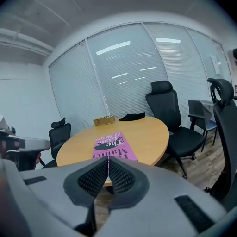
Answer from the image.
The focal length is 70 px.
- Between the spot at <96, 94> and the pink book at <110, 145>, which is at greater depth?
- the spot at <96, 94>
- Estimate how far from the lens the spot at <49, 132> is.
- around 91.8 centimetres
- Depth estimate for the spot at <134, 175>, please.
- around 5.6 centimetres
- The spot at <85, 149> — depth?
- around 42.0 centimetres
- Give the depth of the spot at <53, 140> relative to the camera.
- around 89.2 centimetres
- What's the camera depth reading for the spot at <109, 102>?
- around 107.3 centimetres
